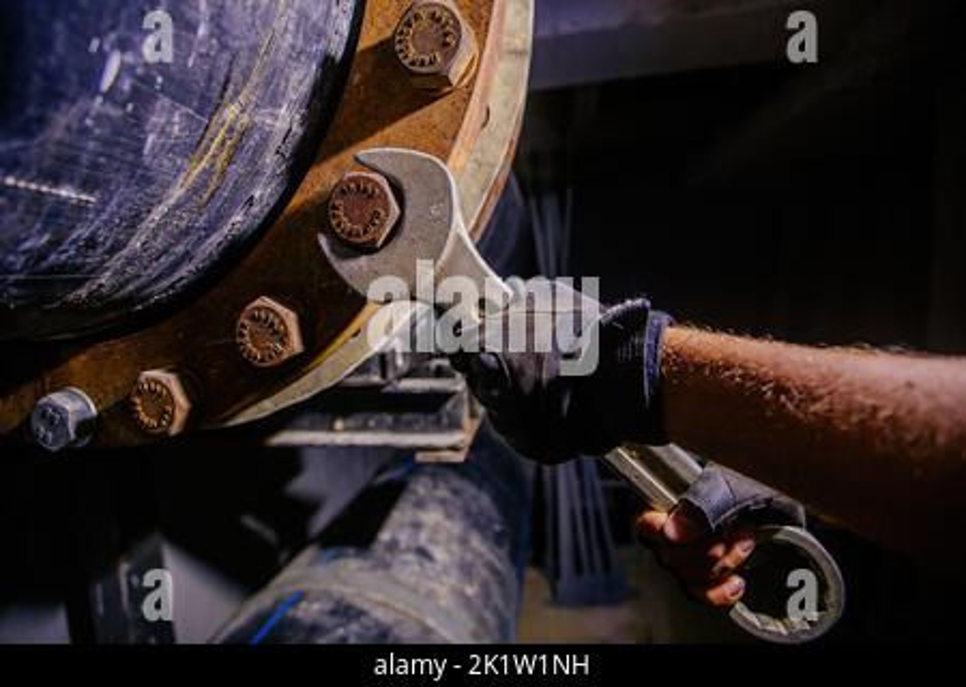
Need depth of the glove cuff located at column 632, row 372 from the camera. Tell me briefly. 0.470 meters.
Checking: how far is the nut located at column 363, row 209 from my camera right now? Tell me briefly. Close to 0.459 meters.
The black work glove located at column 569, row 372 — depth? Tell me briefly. Roughly 0.498 meters from the viewpoint.
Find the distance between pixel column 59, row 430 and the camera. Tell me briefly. Roughly 0.531 meters.
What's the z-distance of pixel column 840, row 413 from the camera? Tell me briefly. Maybe 0.367 meters.
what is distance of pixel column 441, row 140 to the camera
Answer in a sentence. It's roughly 0.486 meters from the lens.
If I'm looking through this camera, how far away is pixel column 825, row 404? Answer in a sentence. Its depth is about 0.375 meters.
